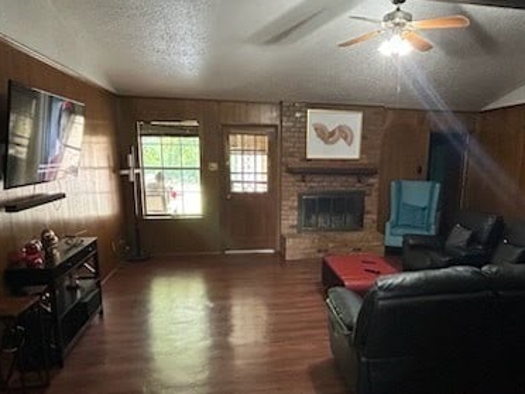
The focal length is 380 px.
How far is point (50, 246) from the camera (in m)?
2.838
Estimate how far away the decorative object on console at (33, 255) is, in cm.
260.9
